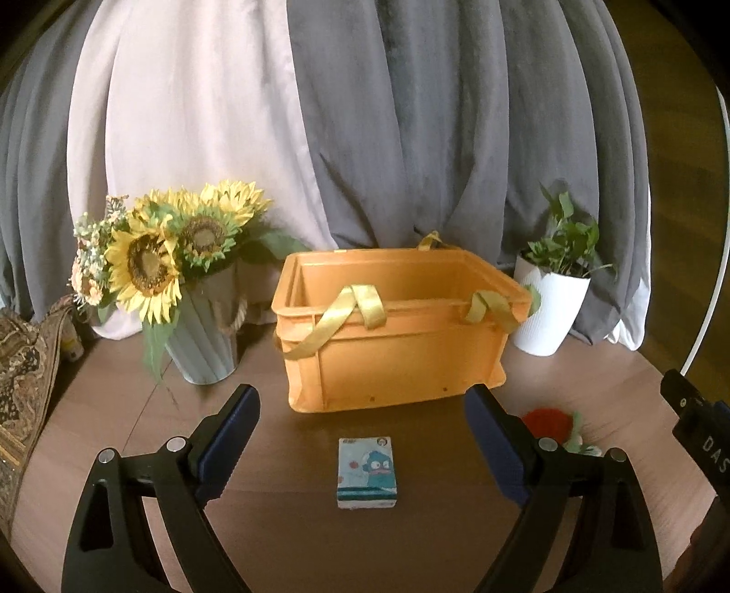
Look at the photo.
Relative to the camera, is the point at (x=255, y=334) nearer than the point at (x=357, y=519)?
No.
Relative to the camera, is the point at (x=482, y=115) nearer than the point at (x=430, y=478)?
No.
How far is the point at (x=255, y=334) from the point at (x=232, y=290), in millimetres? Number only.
165
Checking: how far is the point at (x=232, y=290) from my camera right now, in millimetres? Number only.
325
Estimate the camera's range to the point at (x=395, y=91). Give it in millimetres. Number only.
330
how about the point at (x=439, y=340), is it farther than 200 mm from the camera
Yes.
